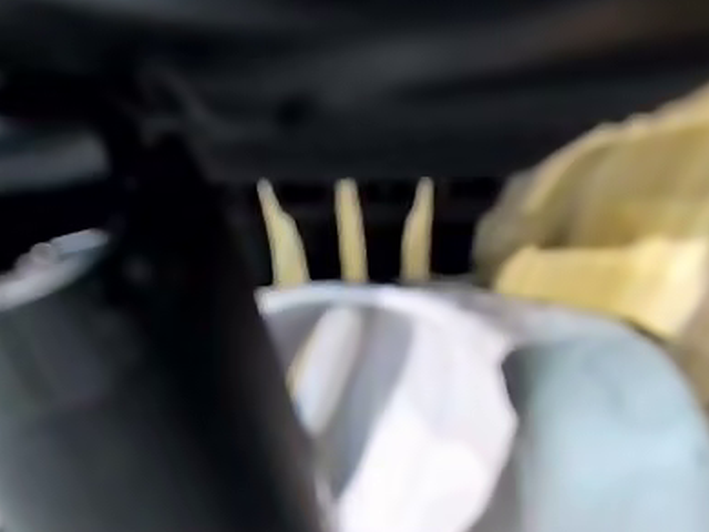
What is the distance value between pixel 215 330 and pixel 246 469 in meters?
0.017

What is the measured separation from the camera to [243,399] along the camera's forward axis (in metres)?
0.064

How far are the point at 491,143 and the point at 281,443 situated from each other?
0.045 metres

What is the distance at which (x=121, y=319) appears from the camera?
5.4 cm

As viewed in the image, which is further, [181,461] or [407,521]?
[407,521]

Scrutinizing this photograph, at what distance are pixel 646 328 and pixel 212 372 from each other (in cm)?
9.0

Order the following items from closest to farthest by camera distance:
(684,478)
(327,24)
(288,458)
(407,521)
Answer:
1. (327,24)
2. (288,458)
3. (684,478)
4. (407,521)

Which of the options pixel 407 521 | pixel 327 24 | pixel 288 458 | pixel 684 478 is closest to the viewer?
pixel 327 24

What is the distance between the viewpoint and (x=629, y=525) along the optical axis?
0.108 metres

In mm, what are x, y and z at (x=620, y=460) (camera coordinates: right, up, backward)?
(56, -41, -110)

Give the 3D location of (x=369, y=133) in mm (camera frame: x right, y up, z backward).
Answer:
(2, 15, -60)

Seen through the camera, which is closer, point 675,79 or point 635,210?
point 675,79

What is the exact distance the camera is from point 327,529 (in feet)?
0.255

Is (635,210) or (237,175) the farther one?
(635,210)

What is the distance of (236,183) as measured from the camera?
0.224 ft

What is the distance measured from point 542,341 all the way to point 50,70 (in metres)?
0.094

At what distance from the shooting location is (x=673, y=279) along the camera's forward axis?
10.5 cm

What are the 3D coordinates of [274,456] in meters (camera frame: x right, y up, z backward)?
(-0.010, -0.024, -0.067)

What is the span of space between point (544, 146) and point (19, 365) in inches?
2.37

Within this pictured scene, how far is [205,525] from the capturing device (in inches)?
2.46

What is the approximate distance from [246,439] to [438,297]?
0.064m

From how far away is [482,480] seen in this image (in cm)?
12.3

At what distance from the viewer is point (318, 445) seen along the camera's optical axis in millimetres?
144
